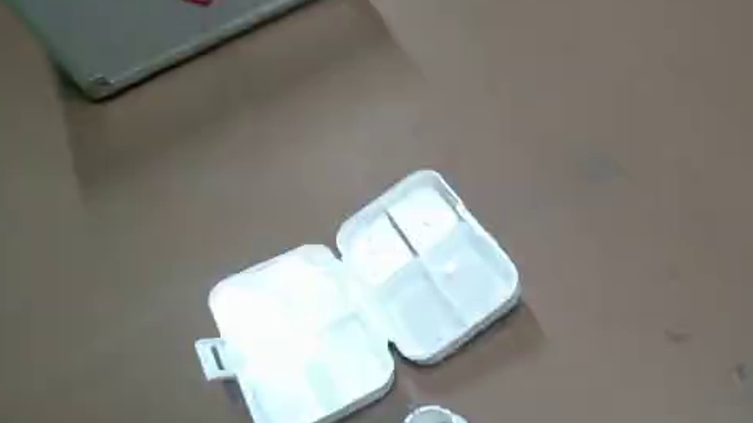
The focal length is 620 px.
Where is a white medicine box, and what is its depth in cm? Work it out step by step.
Position in the image: (309, 320)
Opposite edges: (232, 377), (488, 233)
Apparent span = √((488 - 232)² + (377 - 233)²) = 294 px
True span ≈ 15.4 cm
Distance = focal length · true span / apparent span = 620 · 15.4 / 294 = 32.5 cm
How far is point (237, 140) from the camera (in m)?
0.463
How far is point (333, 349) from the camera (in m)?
0.335
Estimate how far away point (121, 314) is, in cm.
39.2
